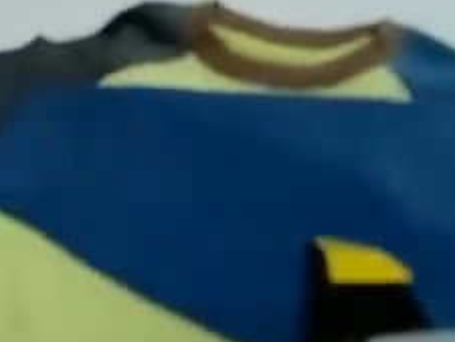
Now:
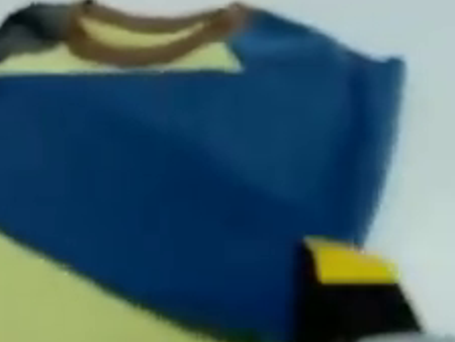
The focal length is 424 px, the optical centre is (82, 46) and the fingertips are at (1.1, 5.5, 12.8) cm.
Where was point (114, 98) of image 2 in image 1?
[272, 127]
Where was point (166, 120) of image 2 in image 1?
[340, 158]
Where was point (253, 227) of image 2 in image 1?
[438, 285]
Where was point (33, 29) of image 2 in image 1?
[149, 32]
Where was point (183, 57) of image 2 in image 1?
[345, 81]
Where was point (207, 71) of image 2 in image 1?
[374, 100]
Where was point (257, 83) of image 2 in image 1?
[428, 117]
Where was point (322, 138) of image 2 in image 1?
out of view
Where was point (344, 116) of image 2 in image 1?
out of view
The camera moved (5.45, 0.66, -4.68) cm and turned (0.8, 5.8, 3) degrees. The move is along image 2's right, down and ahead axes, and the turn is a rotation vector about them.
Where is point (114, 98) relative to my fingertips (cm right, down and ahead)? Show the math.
Match in image 1: (272, 127)
Lens distortion: too large to triangulate
Depth ≈ 23.9 cm
Right of the camera = (x - centre x) × depth / focal length = (114 - 82) × 23.9 / 424 = 1.8 cm
Down from the camera = (y - centre y) × depth / focal length = (98 - 46) × 23.9 / 424 = 2.9 cm
From the fingertips = (right, down, depth) - fingertips = (1.8, 2.9, 23.9) - (1.1, 5.5, 12.8) = (0.7, -2.6, 11.1) cm
Is that point where the fingertips would close? no
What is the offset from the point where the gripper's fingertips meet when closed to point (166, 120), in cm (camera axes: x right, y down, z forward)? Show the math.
Match in image 1: (340, 158)
Lens distortion: too large to triangulate
Depth ≈ 21.3 cm
Right of the camera = (x - centre x) × depth / focal length = (166 - 82) × 21.3 / 424 = 4.2 cm
Down from the camera = (y - centre y) × depth / focal length = (120 - 46) × 21.3 / 424 = 3.7 cm
From the fingertips = (right, down, depth) - fingertips = (4.2, 3.7, 21.3) - (1.1, 5.5, 12.8) = (3.1, -1.8, 8.5) cm
Is that point where the fingertips would close? no
